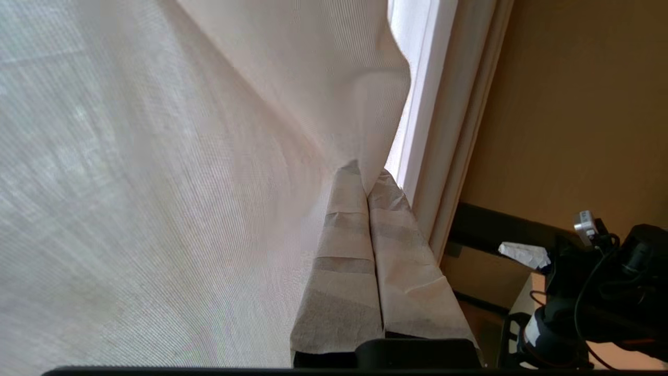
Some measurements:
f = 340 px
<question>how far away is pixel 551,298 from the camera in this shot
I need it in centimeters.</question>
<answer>Approximately 54.7 centimeters</answer>
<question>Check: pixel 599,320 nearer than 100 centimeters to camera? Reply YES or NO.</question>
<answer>YES</answer>
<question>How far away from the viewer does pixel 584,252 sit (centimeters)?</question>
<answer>Approximately 52.1 centimeters</answer>
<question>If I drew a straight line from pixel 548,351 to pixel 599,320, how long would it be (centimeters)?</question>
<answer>Approximately 10.5 centimeters</answer>
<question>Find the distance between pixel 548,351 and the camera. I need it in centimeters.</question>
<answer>Approximately 58.7 centimeters</answer>
